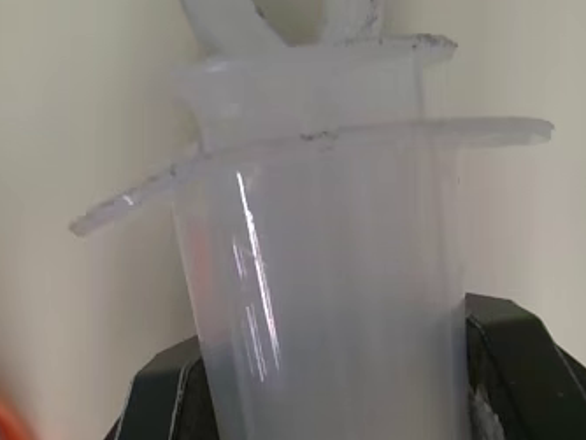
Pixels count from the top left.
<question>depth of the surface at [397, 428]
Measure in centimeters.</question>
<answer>8 cm</answer>
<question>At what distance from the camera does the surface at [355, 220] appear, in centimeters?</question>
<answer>7 cm</answer>
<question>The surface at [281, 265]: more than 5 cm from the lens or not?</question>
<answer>yes</answer>
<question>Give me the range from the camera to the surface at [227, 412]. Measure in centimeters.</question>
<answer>8 cm</answer>
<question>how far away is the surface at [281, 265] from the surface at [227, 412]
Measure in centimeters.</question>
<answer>2 cm</answer>
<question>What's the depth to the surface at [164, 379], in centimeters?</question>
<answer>8 cm</answer>
